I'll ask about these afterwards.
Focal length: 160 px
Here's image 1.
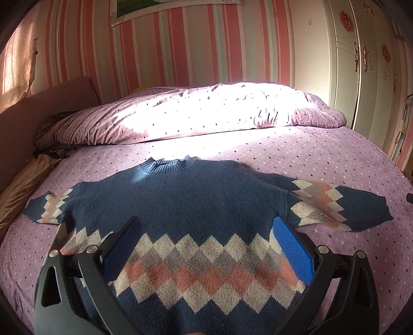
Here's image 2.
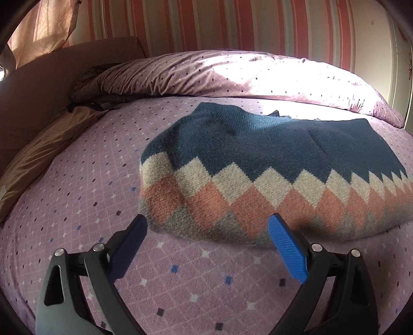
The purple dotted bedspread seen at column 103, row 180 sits 24.7 cm from the camera.
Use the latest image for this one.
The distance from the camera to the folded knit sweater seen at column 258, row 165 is 18.0 cm.
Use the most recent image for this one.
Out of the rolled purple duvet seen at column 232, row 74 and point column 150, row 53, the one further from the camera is point column 150, row 53.
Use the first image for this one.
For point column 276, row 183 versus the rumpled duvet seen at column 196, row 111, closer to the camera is point column 276, row 183.
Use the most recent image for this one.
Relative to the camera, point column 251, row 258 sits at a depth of 13.7 cm.
